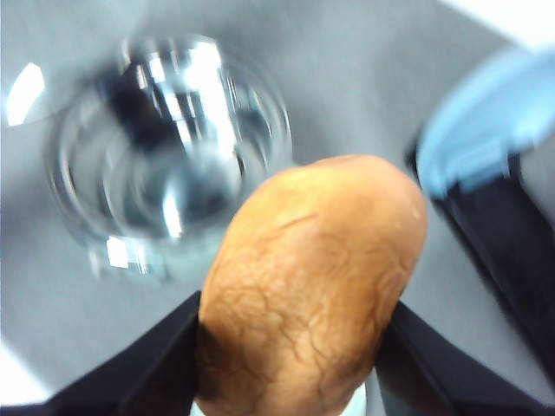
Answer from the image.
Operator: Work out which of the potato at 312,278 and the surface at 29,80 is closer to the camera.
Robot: the potato at 312,278
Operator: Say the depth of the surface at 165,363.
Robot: 8.0 cm
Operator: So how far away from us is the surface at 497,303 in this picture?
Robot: 47.0 cm
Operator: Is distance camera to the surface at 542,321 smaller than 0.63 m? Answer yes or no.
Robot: yes
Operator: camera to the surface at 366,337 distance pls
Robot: 8.5 cm
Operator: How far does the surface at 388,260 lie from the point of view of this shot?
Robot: 8.5 cm
